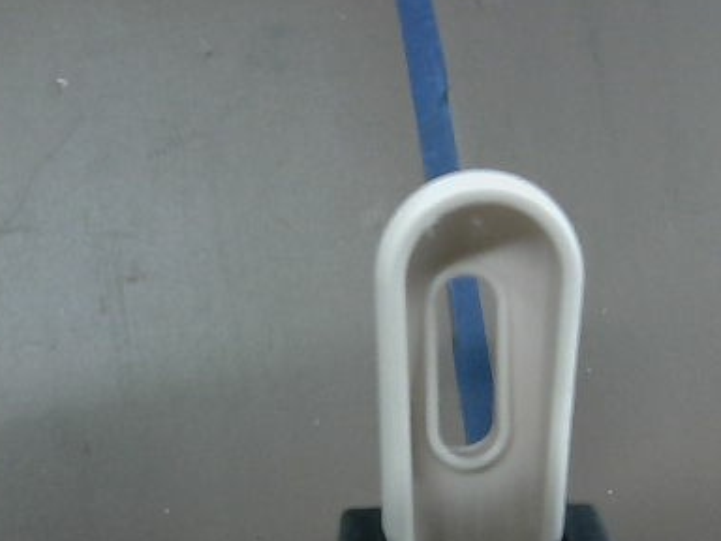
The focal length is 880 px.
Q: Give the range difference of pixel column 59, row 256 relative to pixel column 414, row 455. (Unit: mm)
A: Pixel column 59, row 256 is farther by 83 mm.
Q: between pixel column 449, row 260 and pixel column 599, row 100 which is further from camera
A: Pixel column 599, row 100, by depth.
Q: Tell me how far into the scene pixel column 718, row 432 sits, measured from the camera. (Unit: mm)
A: It's roughly 241 mm from the lens.
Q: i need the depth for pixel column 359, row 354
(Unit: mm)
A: Close to 236 mm.
